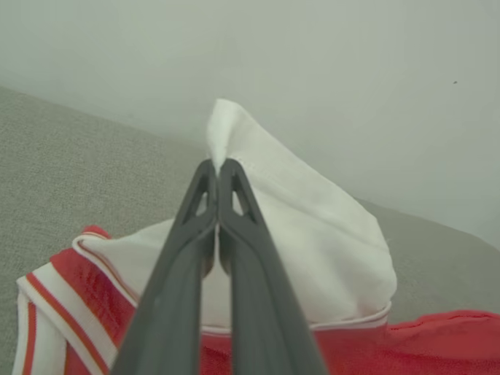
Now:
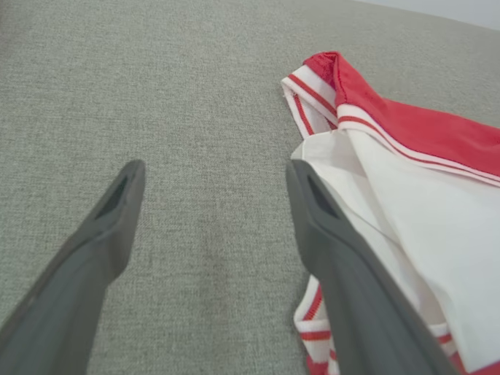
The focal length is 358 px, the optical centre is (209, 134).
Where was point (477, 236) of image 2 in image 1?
out of view
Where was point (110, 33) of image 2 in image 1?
out of view
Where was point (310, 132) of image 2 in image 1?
hidden
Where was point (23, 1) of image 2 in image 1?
out of view
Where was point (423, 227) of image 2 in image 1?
out of view
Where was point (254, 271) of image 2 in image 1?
out of view
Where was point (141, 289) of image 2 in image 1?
out of view
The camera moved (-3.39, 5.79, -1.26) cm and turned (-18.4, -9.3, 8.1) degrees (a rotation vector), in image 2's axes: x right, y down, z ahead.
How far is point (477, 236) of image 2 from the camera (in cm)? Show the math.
In image 1: out of view, so can't triangulate
Estimated depth: about 17.6 cm
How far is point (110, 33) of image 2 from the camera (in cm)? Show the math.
In image 1: out of view, so can't triangulate
Estimated depth: about 24.9 cm
